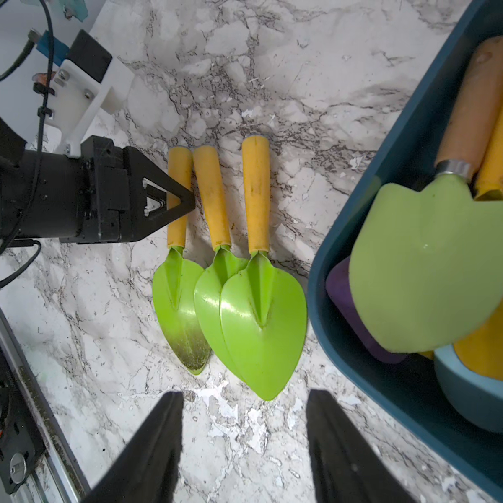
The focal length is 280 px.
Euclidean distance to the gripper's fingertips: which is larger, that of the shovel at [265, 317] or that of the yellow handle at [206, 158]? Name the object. yellow handle
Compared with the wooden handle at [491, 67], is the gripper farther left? Yep.
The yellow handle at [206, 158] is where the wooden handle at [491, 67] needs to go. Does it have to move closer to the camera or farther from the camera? farther
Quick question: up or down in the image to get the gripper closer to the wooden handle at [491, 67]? up
